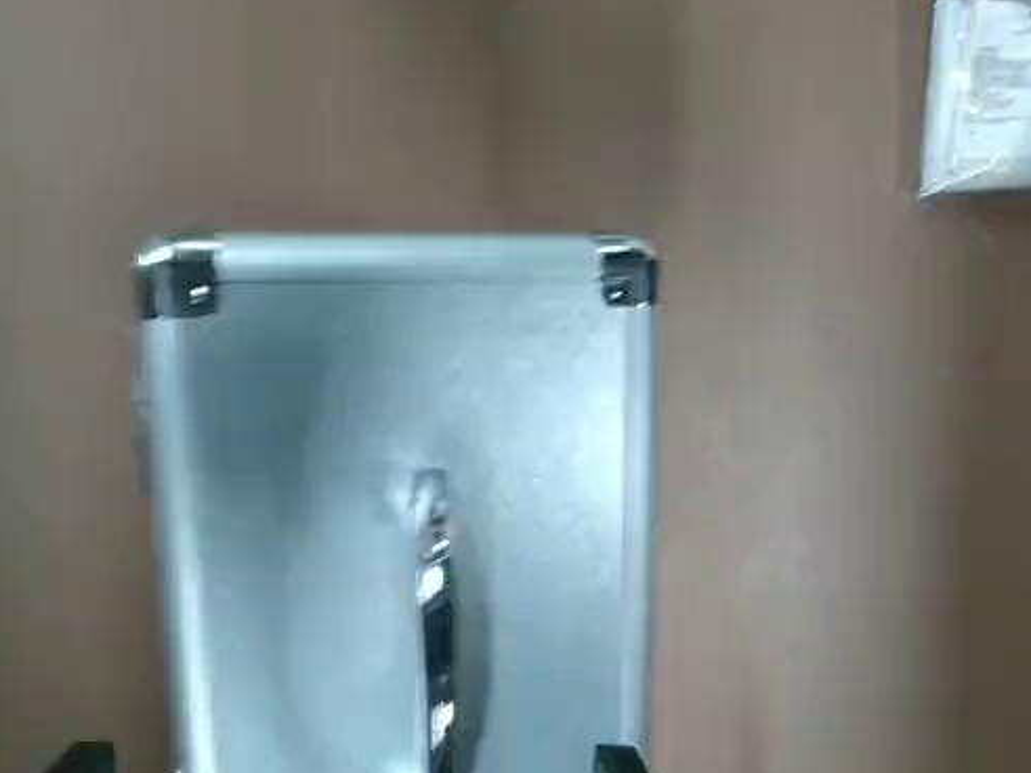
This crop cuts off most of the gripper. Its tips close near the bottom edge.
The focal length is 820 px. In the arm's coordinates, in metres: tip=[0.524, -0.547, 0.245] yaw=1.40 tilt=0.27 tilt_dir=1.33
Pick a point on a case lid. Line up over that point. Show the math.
Case lid: at (316, 608)
Going straight down, the gripper lands at: (300, 622)
Gap right in the image ≈ 0.004 m
Gap up in the image ≈ 0.004 m
Image right, in the arm's axes = (cos(yaw), sin(yaw)) = (cos(1.40), sin(1.40)) = (0.170, 0.985)
Image up, in the arm's axes = (-sin(yaw), cos(yaw)) = (-0.985, 0.170)
Move = gap right · image right + gap up · image up = 0.004 · (0.170, 0.985) + 0.004 · (-0.985, 0.170) = (-0.003, 0.005) m
Target = tip + move = (0.524, -0.547) + (-0.003, 0.005) = (0.521, -0.542) m
Distance to move = √((-0.003)² + 0.005²) = 0.006 m
Lined up to begin with (within 0.02 m)? 0.006 < 0.02, so yes
